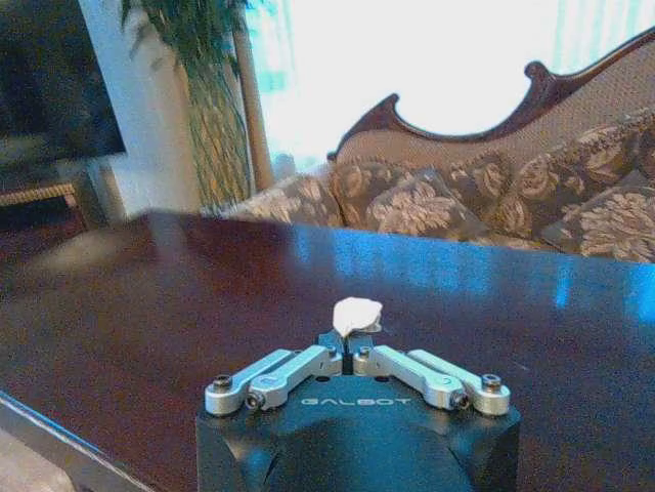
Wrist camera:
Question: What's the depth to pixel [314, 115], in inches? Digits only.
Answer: 102.3

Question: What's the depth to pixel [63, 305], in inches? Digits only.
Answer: 20.7

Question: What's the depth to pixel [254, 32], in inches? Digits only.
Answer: 99.2

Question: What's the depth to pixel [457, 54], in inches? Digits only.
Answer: 81.3

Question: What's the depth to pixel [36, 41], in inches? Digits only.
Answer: 75.3

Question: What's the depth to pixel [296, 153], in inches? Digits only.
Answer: 109.7

